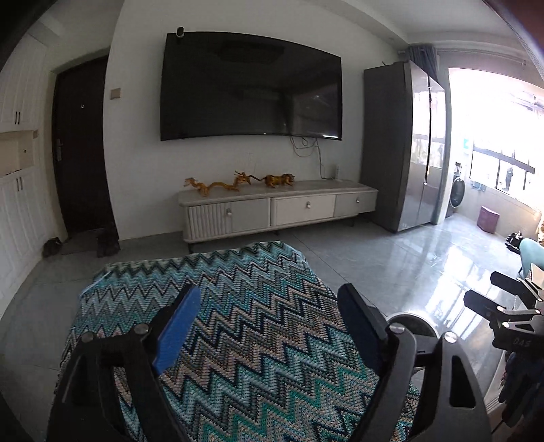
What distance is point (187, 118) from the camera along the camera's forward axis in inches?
48.73

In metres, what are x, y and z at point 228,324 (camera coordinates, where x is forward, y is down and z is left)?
(0.358, 0.178, 0.076)

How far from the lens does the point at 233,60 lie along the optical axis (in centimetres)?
116.9

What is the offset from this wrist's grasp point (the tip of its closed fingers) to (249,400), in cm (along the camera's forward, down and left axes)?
(9.1, 20.7, 2.7)

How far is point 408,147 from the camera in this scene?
1.470 meters

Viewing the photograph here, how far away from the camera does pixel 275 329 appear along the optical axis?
1.147 ft

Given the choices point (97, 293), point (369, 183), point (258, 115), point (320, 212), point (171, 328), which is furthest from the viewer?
point (369, 183)

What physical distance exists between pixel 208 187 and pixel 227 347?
1.281m

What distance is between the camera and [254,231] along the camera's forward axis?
60.75 inches

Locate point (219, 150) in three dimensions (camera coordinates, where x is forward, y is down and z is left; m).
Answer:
(1.459, -0.590, 0.373)

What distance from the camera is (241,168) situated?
5.202 ft

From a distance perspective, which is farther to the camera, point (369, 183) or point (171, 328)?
point (369, 183)

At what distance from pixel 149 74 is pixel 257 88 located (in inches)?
33.43

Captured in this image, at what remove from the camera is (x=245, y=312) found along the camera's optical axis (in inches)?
15.22

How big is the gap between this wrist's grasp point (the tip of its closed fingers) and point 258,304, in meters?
0.304

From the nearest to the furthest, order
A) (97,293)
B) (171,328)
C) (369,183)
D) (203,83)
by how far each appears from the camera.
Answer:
(171,328) → (97,293) → (203,83) → (369,183)

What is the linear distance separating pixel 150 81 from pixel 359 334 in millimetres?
1745

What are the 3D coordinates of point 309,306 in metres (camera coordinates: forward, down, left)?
(0.402, 0.159, -0.083)

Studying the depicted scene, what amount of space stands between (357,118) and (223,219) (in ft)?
5.660

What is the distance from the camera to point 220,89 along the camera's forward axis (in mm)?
1239

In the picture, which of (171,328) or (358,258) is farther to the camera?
(358,258)

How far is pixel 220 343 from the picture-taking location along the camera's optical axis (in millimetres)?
315

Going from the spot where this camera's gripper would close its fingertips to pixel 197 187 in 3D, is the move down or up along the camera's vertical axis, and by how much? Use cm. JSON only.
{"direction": "up", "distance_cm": 33.4}

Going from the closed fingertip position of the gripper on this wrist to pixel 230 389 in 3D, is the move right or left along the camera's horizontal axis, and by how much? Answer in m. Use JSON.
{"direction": "left", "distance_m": 0.056}

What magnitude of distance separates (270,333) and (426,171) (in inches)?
89.07

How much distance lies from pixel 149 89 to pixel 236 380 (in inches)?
67.11

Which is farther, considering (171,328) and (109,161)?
(109,161)
